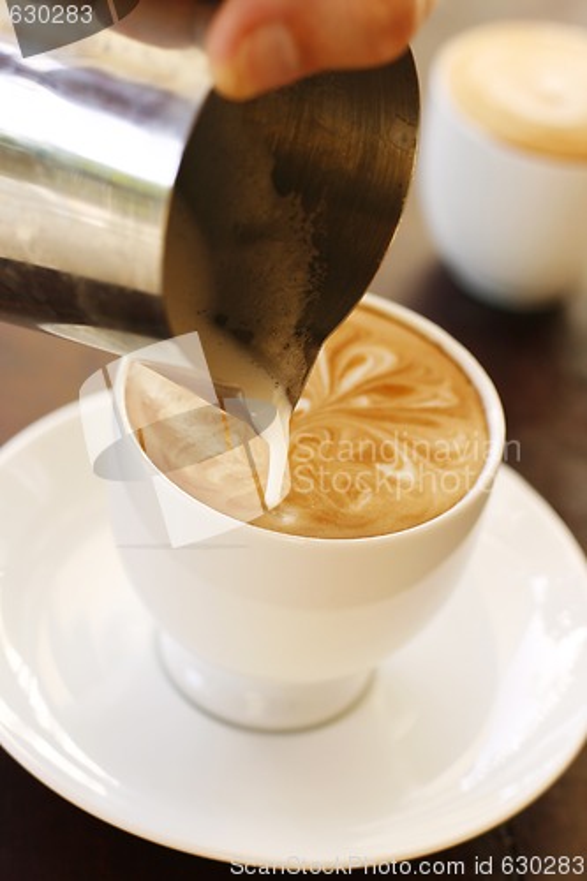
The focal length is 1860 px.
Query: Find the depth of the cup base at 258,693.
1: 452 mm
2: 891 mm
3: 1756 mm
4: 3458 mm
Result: 1
